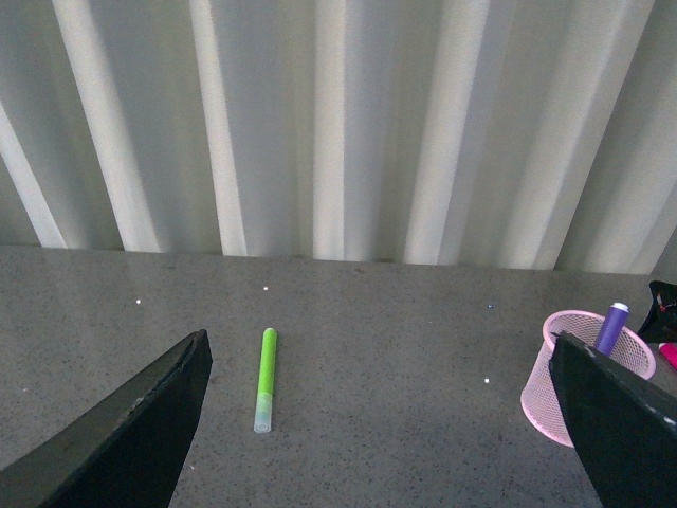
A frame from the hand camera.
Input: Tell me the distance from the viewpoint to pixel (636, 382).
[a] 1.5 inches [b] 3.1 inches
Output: [b]
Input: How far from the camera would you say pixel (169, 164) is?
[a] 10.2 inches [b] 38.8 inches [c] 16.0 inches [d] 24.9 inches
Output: [d]
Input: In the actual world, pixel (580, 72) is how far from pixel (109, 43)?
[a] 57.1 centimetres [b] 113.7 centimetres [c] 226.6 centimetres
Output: [a]
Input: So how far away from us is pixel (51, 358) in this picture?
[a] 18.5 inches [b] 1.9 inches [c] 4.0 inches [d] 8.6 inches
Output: [a]
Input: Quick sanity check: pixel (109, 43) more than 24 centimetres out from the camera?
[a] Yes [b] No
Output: [a]
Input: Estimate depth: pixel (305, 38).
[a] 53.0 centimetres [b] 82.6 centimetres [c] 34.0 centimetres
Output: [a]
